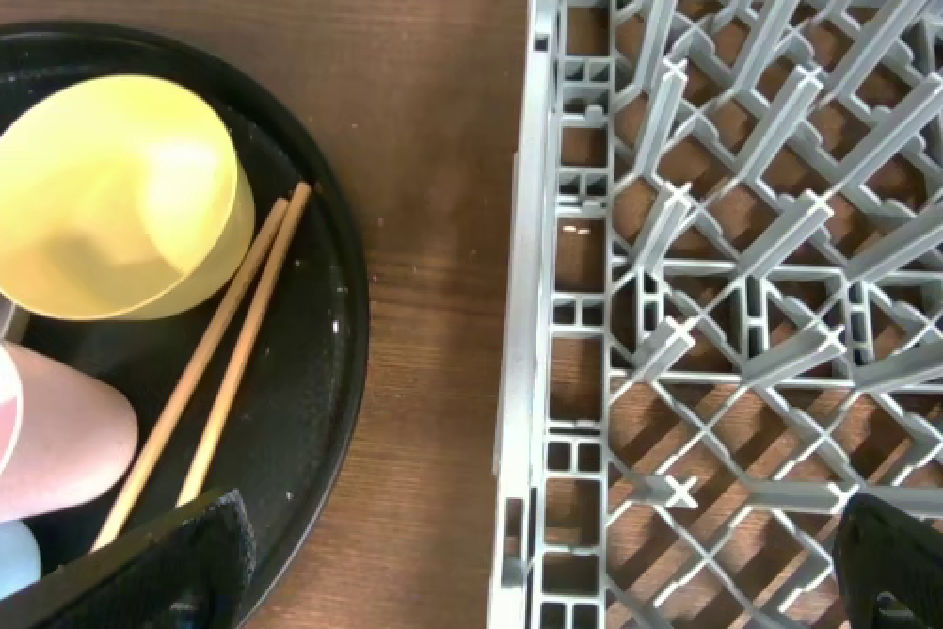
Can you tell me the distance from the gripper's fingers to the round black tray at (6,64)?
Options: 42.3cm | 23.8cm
42.3cm
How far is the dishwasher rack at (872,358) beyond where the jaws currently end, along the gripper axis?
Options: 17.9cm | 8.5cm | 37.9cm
17.9cm
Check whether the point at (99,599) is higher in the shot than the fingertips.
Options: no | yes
no
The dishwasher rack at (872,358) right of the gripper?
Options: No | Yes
Yes
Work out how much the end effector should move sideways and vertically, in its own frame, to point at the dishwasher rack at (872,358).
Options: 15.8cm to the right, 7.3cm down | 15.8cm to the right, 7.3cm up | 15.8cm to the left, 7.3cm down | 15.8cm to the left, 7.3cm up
15.8cm to the right, 7.3cm down
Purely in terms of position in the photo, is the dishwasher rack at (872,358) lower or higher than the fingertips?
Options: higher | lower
higher
